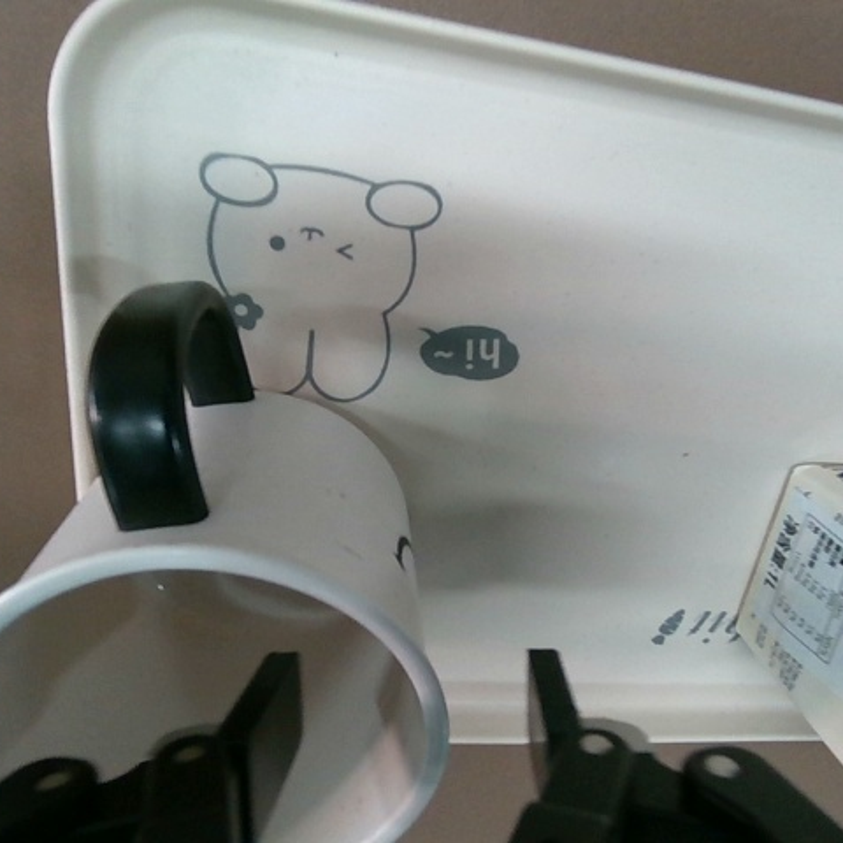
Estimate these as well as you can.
State whether the tray seen at (605, 290) appears left or right of the gripper. Right
Quick one: gripper-relative move to the cup seen at (237, 531), all three components in cm? 2.8 cm to the left, 4.8 cm up, 4.2 cm back
Measure the sideways offset of the black handle seen at (167, 338) from the jaws. In cm, please. 3.9 cm to the left
how far do the fingers have to go forward to get to the tray seen at (605, 290)
In cm, please. 3.5 cm
